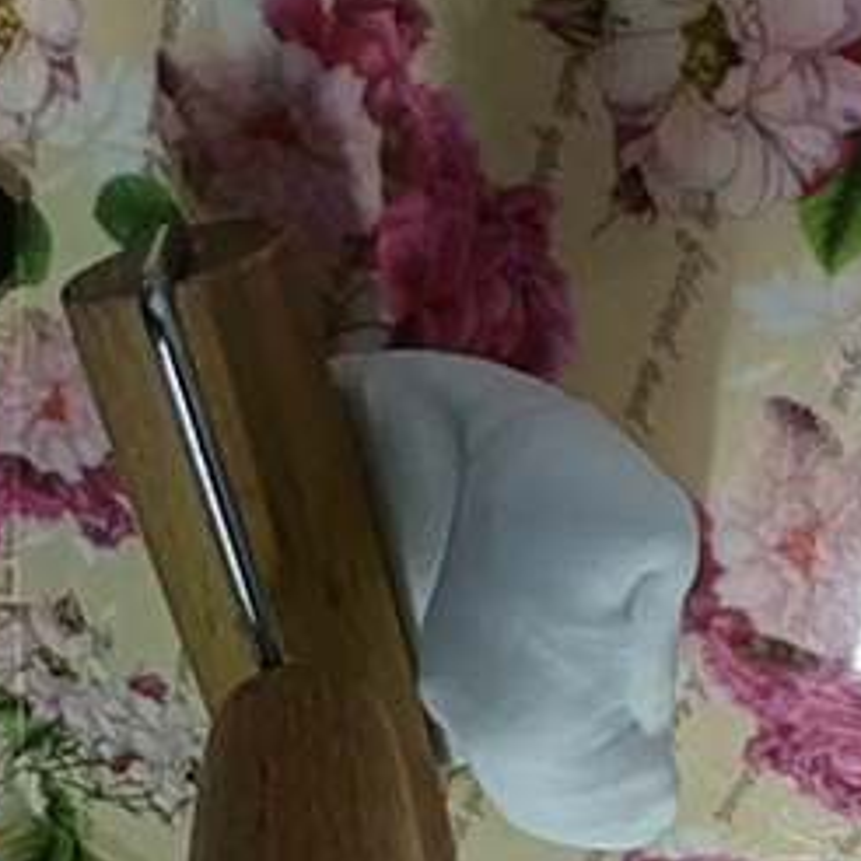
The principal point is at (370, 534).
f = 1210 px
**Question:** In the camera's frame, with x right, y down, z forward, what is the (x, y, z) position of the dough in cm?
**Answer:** (1.8, 0.8, 13.9)

